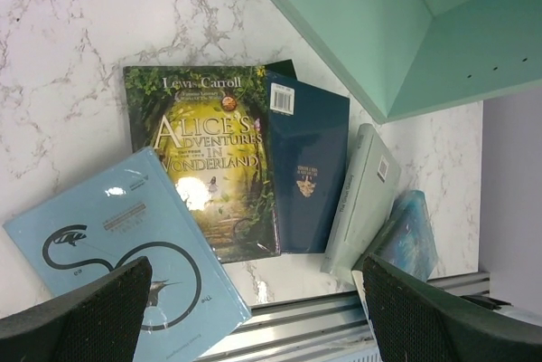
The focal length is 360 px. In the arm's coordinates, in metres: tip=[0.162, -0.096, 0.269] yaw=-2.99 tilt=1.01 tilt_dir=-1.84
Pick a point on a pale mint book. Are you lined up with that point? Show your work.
Pale mint book: at (127, 214)
Spot straight below the gripper: (127, 238)
Gap right in the picture ≈ 0.001 m
Gap up in the picture ≈ 0.023 m
Picture right, in the arm's axes = (cos(yaw), sin(yaw)) = (cos(-2.99), sin(-2.99)) = (-0.989, -0.151)
Picture up, in the arm's axes = (-sin(yaw), cos(yaw)) = (0.151, -0.989)
Move = gap right × picture right + gap up × picture up = 0.001 × (-0.989, -0.151) + 0.023 × (0.151, -0.989) = (0.002, -0.023) m
Goal = tip + move = (0.162, -0.096) + (0.002, -0.023) = (0.164, -0.119) m
Distance to move = √(0.002² + (-0.023)²) = 0.023 m
Lined up (within 0.02 m)? 0.023 ≥ 0.02, so no
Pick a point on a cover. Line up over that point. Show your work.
Cover: at (201, 116)
Spot straight below the gripper: (127, 238)
Gap right in the picture ≈ 0.076 m
Gap up in the picture ≈ 0.129 m
Picture right, in the arm's axes = (cos(yaw), sin(yaw)) = (cos(-2.99), sin(-2.99)) = (-0.989, -0.151)
Picture up, in the arm's axes = (-sin(yaw), cos(yaw)) = (0.151, -0.989)
Move = gap right × picture right + gap up × picture up = 0.076 × (-0.989, -0.151) + 0.129 × (0.151, -0.989) = (-0.056, -0.139) m
Goal = tip + move = (0.162, -0.096) + (-0.056, -0.139) = (0.106, -0.235) m
Distance to move = √((-0.056)² + (-0.139)²) = 0.150 m
Lined up to begin with (within 0.02 m)? 0.150 ≥ 0.02, so no
